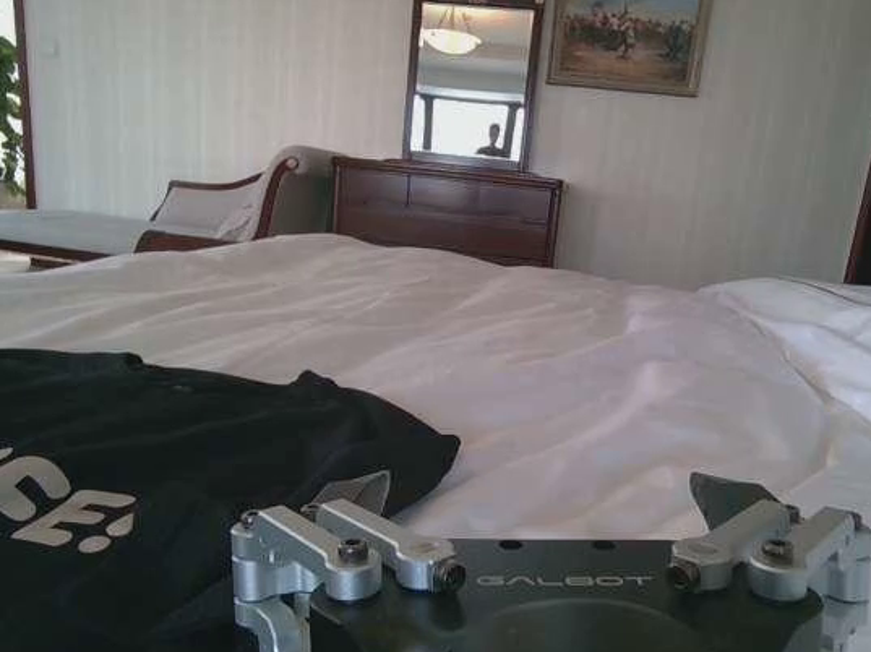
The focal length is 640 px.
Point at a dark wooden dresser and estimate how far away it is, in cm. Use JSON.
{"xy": [484, 213], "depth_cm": 313.8}
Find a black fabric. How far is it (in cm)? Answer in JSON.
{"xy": [117, 618], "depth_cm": 26.9}
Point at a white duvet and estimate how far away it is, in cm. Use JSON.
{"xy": [586, 391], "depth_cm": 66.2}
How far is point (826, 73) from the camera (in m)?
3.266
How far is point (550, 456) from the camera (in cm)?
50.5
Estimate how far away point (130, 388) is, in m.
0.495
